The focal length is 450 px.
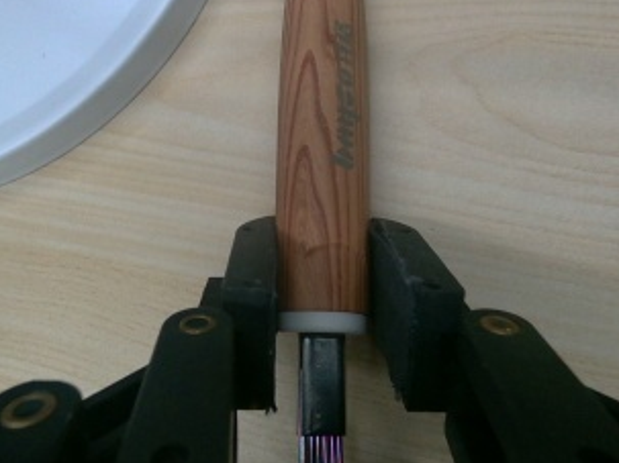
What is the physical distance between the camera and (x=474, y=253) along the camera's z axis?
0.368 feet

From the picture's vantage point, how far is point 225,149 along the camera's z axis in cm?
12.7

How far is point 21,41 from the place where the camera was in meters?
0.133

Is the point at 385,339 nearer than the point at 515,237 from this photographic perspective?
Yes

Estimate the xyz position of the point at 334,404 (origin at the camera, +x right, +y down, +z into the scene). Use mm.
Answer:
(4, 31, 80)

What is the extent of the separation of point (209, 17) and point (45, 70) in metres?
0.052

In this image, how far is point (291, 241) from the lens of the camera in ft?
0.284

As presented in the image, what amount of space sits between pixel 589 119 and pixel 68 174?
0.481 ft

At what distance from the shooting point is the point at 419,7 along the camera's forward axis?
126 mm

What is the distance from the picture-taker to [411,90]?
0.122 meters

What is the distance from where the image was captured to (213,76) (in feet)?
0.433

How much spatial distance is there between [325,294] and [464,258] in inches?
1.83

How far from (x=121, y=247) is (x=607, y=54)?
5.52 inches

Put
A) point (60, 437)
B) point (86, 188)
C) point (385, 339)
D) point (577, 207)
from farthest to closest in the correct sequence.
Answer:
1. point (86, 188)
2. point (577, 207)
3. point (385, 339)
4. point (60, 437)

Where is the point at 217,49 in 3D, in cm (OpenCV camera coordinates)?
(-2.8, -5.6, 13.3)

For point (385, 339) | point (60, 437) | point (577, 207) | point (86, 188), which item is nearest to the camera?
point (60, 437)

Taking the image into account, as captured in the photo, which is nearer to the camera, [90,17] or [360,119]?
[360,119]

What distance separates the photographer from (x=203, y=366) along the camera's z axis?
58 millimetres

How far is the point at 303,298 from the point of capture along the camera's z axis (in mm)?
83

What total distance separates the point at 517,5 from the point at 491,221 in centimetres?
6.1

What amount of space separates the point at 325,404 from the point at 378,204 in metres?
0.056

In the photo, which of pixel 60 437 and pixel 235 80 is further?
pixel 235 80

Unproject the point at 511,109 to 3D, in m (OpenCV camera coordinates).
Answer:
(0.052, -0.032, 0.117)
